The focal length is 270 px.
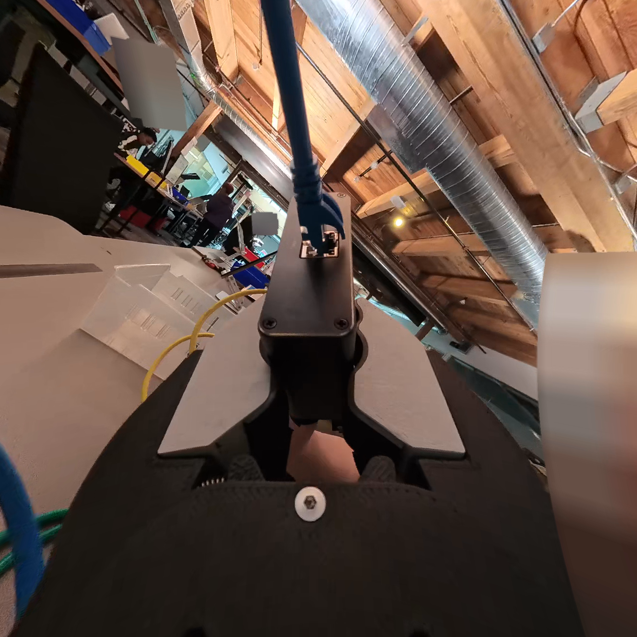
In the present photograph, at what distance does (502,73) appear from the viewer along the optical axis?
1786 mm

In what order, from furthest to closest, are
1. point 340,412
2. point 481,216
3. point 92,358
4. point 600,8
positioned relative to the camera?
point 481,216
point 600,8
point 92,358
point 340,412

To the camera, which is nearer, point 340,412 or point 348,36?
point 340,412

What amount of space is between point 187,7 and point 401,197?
3.919 meters

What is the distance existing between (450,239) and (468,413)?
5.380m

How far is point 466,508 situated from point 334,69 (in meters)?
4.930

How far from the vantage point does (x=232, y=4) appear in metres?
3.902

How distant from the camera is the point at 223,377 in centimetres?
8.2

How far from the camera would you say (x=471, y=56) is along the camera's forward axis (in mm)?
1820

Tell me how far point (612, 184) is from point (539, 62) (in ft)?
3.715

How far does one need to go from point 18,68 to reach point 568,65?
427.2cm

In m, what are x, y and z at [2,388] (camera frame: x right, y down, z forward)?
(-0.276, 0.061, 0.233)

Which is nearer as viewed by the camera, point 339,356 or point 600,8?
point 339,356

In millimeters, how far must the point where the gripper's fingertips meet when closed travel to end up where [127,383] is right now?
330

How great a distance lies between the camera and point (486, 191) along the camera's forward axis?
7.838 ft

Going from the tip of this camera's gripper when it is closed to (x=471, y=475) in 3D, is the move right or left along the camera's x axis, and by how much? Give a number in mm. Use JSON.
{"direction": "right", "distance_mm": 34}

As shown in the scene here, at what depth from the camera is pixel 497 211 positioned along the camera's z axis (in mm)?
2479

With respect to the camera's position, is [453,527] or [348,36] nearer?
[453,527]

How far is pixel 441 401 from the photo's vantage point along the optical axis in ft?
0.244

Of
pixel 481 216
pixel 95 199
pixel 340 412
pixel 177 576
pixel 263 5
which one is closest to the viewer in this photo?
pixel 177 576

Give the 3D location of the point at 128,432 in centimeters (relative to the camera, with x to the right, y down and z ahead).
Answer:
(-4.8, 2.8, 6.7)

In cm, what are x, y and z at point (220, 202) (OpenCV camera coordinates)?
(-172.1, -204.3, 470.9)

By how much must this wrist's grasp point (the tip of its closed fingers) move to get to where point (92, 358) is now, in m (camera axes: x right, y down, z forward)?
(-0.284, 0.059, 0.192)

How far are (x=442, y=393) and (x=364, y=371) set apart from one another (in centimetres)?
2.3

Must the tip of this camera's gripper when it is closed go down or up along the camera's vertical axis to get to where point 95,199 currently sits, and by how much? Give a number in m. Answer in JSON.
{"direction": "up", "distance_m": 0.415}

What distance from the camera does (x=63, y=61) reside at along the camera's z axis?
87.41 inches

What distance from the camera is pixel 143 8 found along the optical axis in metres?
4.783
